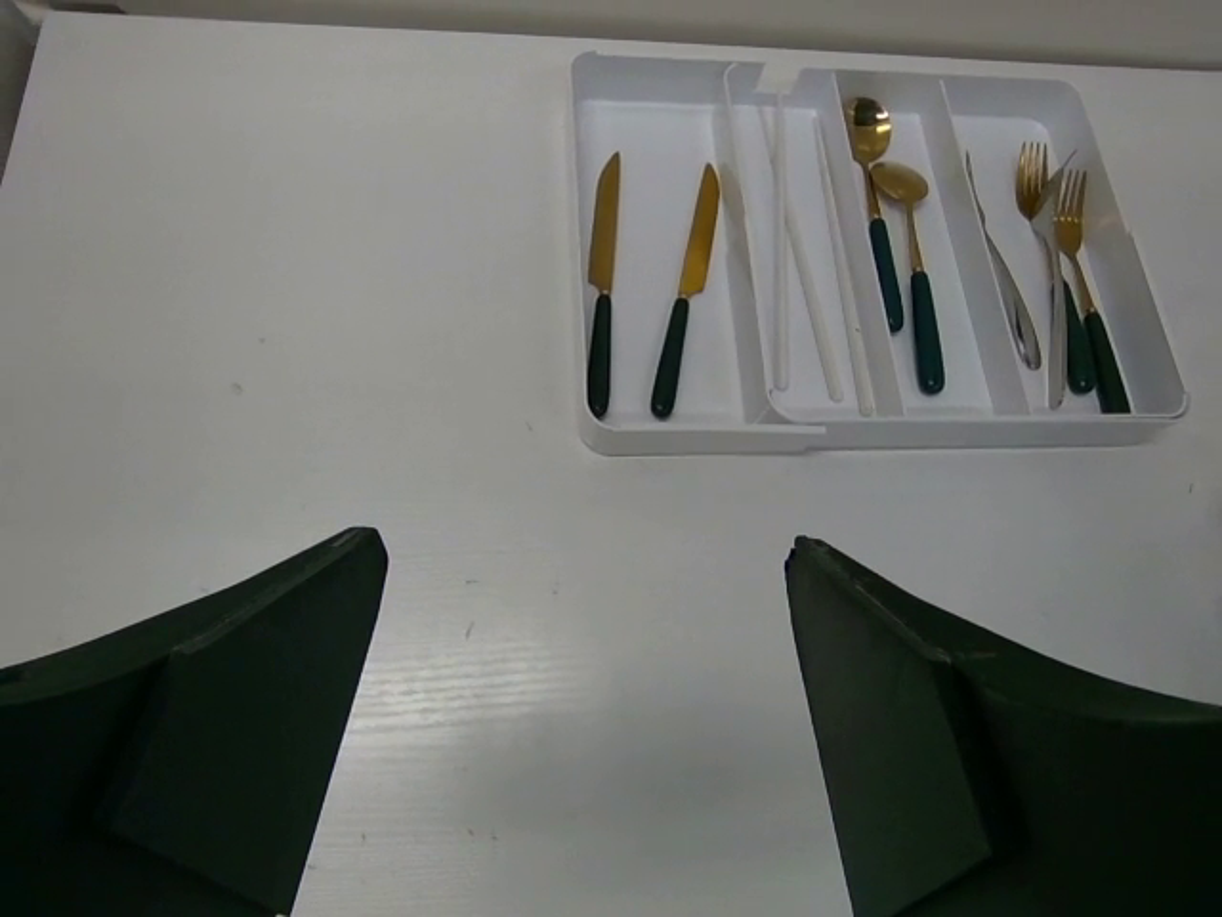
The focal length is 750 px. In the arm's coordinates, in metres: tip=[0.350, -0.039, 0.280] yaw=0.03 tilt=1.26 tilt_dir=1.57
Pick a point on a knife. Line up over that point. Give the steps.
Knife: at (697, 256)
Spot straight below the gripper: (542, 682)
Offset right in the picture ≈ 0.087 m
Offset up in the picture ≈ 0.264 m
Picture right, in the arm's axes = (cos(yaw), sin(yaw)) = (cos(0.03), sin(0.03)) = (1.000, 0.030)
Picture up, in the arm's axes = (-sin(yaw), cos(yaw)) = (-0.030, 1.000)
Move = offset right × picture right + offset up × picture up = 0.087 × (1.000, 0.030) + 0.264 × (-0.030, 1.000) = (0.079, 0.267) m
Goal = tip + move = (0.350, -0.039) + (0.079, 0.267) = (0.429, 0.228) m
Length of the move = √(0.079² + 0.267²) = 0.278 m
Already lined up (within 0.02 m)? 0.278 ≥ 0.02, so no
